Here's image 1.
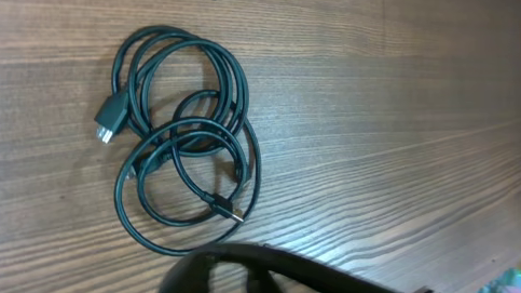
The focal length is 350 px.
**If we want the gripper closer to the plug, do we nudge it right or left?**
Left

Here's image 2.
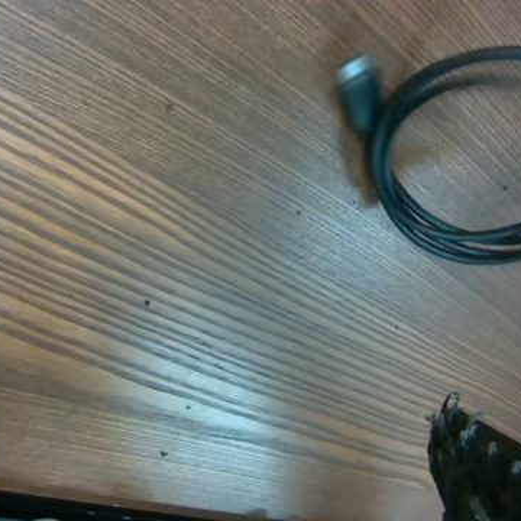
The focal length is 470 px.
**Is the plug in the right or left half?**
Right

